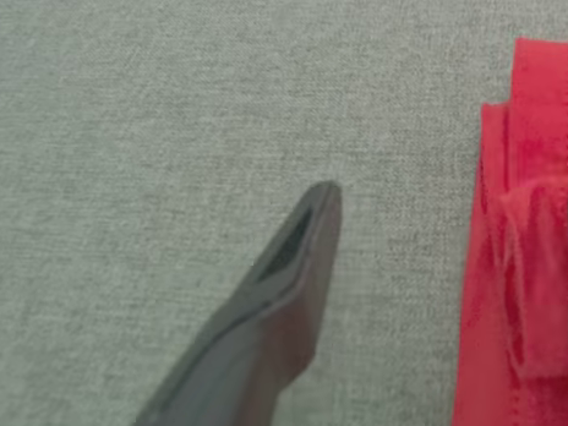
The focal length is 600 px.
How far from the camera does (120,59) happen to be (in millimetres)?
196

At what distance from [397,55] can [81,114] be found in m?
0.090

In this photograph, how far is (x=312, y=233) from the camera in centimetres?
9.4

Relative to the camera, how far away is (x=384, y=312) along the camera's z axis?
0.126 metres

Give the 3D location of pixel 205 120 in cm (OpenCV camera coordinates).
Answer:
(-2.0, -2.5, 17.0)

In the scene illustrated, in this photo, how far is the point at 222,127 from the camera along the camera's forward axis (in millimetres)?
167

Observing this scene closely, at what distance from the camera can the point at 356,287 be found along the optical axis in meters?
0.130

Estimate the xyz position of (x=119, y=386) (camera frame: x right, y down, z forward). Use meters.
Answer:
(-0.032, 0.035, 0.134)

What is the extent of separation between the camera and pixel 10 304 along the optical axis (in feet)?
0.500

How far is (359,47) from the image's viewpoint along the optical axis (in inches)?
6.84

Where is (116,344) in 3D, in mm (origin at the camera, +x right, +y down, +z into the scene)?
(-34, 28, 139)

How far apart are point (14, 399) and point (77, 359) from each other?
14 millimetres

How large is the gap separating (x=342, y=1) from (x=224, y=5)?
0.039m

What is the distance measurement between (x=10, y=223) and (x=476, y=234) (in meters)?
0.115

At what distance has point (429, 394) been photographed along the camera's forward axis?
11.5cm

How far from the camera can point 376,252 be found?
134 millimetres
